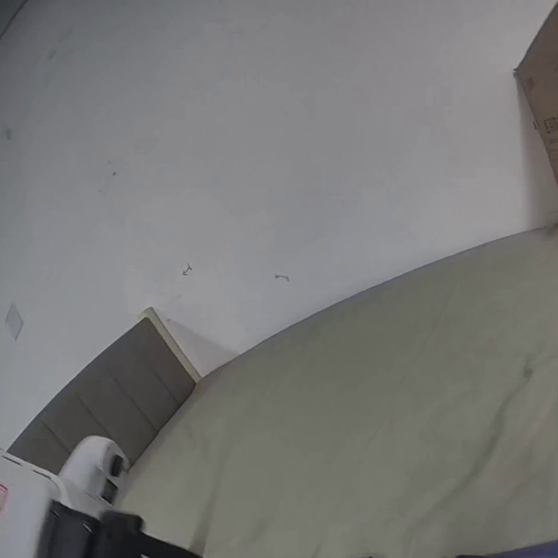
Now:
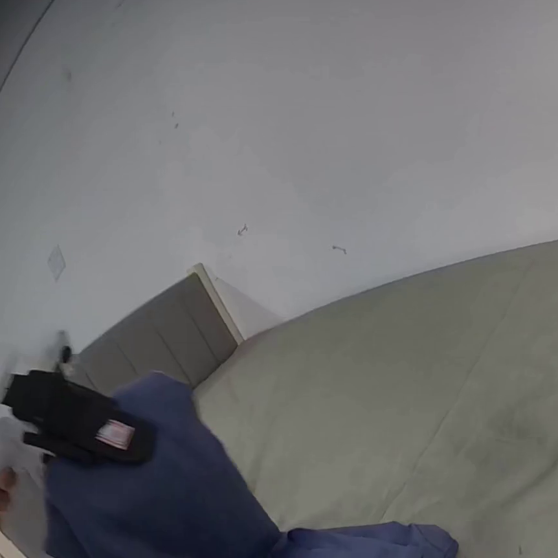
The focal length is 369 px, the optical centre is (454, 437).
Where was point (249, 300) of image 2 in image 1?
[202, 338]
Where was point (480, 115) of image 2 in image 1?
[403, 127]
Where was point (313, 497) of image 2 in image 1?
[262, 527]
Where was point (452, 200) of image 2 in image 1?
[385, 215]
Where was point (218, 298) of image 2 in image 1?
[172, 339]
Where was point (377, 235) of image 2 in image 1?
[316, 259]
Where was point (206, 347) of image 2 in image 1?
[165, 389]
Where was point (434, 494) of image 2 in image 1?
[366, 511]
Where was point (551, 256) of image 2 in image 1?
[485, 258]
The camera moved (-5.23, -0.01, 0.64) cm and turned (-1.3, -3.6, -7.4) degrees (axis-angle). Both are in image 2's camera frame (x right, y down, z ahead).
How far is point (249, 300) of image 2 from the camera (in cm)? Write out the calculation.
In image 1: (202, 338)
Lens distortion: too large to triangulate
Depth by eye ≈ 125.8 cm
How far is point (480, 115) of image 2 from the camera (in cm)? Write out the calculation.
In image 1: (403, 127)
Lens distortion: too large to triangulate
Depth by eye ≈ 78.2 cm
